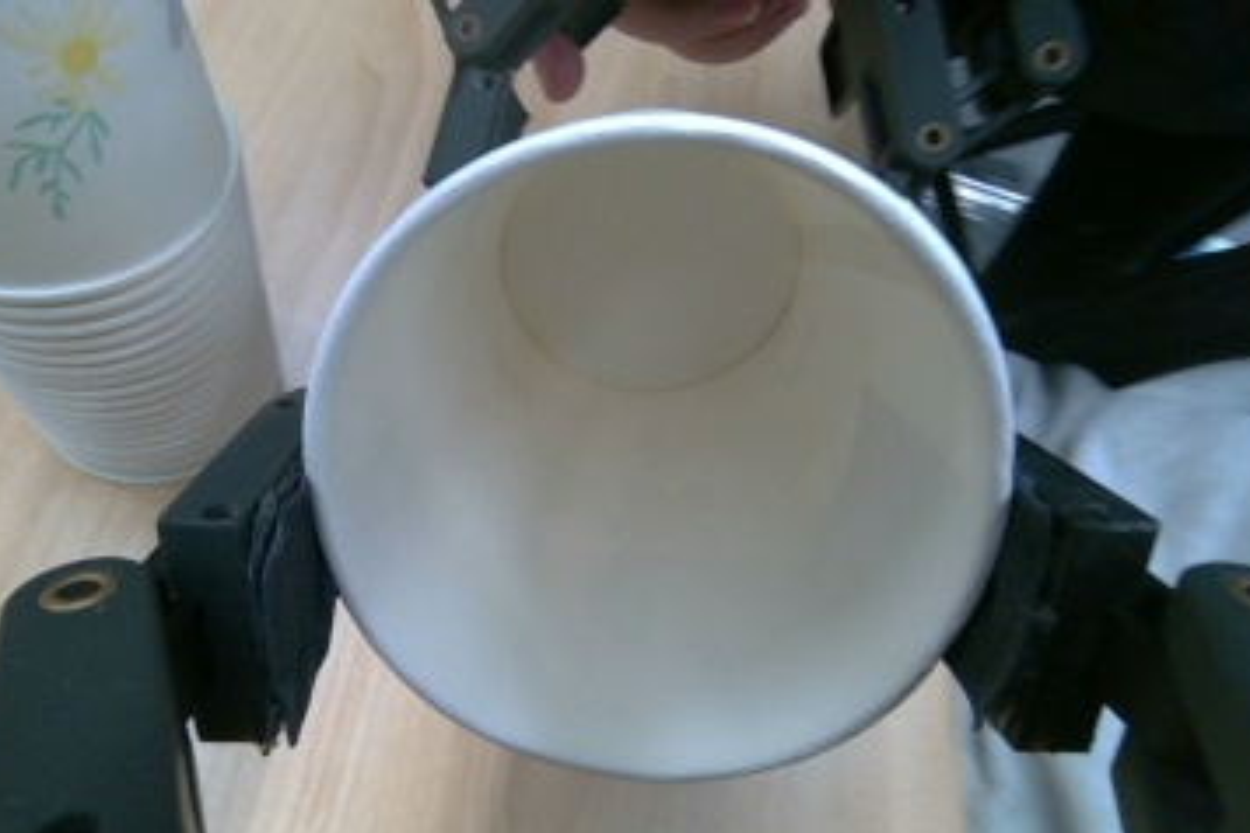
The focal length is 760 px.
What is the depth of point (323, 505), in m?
0.08
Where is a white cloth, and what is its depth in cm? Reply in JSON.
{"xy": [1167, 439], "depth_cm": 26.9}
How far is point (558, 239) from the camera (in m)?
0.13
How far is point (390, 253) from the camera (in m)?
0.07
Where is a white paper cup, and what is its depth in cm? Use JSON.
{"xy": [660, 411], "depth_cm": 14.8}
